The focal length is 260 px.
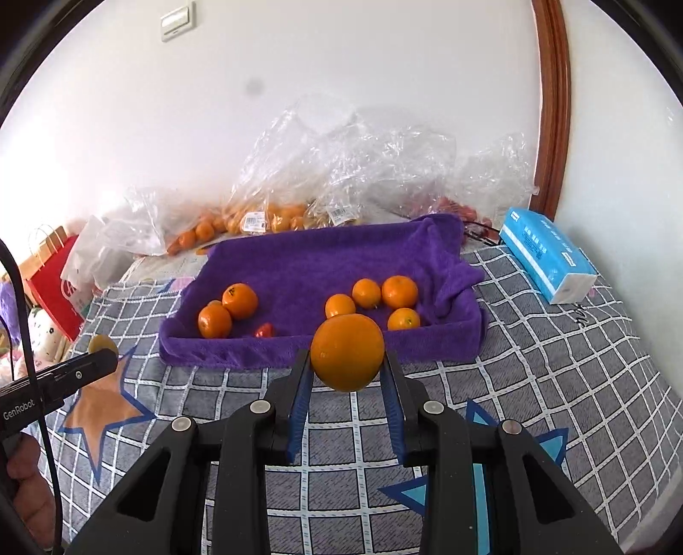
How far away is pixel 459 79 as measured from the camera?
381mm

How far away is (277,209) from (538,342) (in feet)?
1.45

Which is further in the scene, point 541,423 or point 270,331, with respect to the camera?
point 270,331

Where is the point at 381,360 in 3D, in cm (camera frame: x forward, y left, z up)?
(10.5, -1.6, -3.4)

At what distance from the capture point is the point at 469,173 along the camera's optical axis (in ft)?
1.45

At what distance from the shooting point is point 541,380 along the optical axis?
0.623 ft

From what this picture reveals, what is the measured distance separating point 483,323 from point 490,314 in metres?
0.02

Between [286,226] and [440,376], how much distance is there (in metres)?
0.34

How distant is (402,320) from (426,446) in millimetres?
175

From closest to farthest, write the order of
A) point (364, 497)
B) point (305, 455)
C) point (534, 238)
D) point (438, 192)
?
point (364, 497), point (305, 455), point (534, 238), point (438, 192)

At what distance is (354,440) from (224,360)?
5.89 inches

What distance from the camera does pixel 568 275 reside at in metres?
0.23

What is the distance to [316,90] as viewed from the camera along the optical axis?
411 millimetres

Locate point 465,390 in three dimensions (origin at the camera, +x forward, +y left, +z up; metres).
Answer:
(0.205, -0.113, -0.102)

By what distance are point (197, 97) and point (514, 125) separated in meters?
0.68

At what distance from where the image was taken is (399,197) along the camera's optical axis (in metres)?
0.40

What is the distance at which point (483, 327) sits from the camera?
245 mm

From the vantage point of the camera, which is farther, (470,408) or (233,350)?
(233,350)

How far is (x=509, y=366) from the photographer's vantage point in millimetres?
204

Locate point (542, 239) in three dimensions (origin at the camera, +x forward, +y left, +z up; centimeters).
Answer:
(27.6, -26.8, 5.4)

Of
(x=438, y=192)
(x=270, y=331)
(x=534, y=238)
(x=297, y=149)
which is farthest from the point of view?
(x=297, y=149)

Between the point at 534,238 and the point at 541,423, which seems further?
the point at 534,238

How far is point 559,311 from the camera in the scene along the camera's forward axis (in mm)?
254
